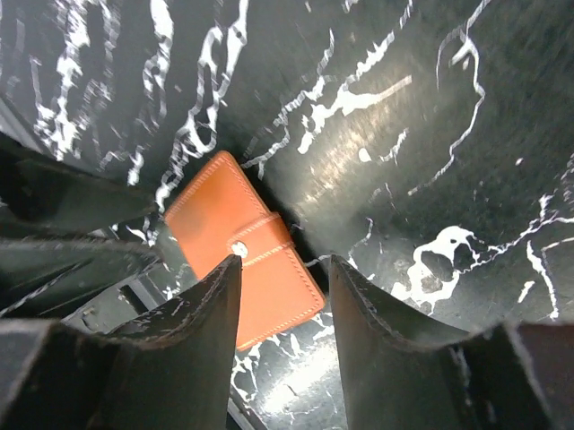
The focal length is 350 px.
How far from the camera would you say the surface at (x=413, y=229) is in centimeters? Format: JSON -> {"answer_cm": 16.6}
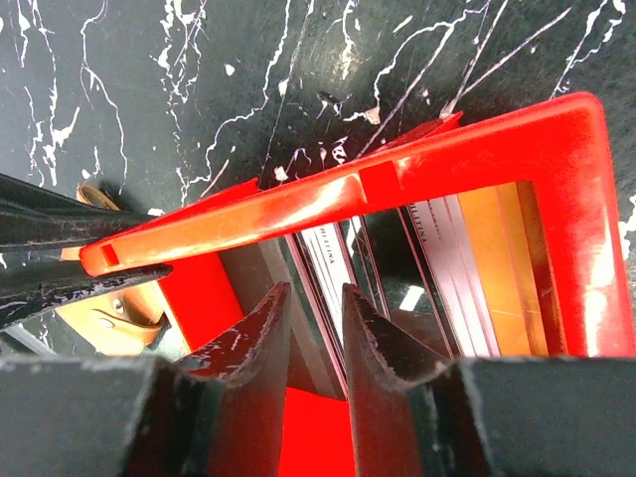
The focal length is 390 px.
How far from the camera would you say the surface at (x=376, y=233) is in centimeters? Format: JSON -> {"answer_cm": 15.9}
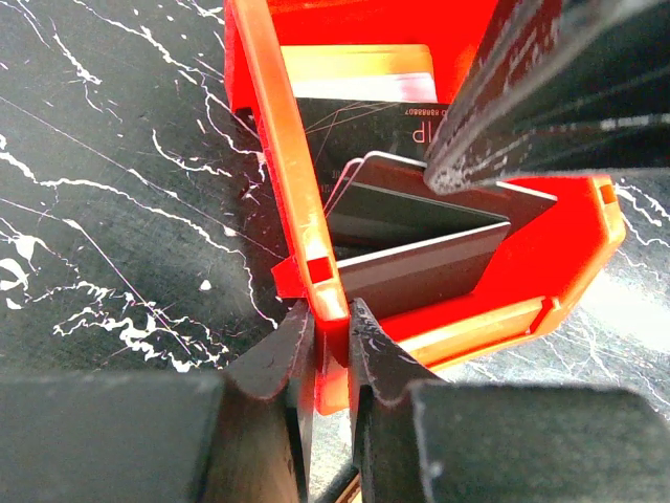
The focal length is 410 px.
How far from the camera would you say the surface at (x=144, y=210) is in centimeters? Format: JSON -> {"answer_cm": 18.1}
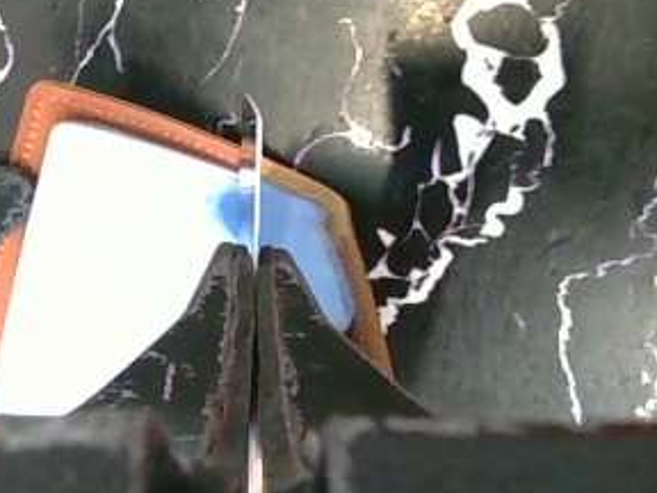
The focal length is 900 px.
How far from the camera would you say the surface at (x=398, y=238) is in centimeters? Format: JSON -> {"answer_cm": 21.8}
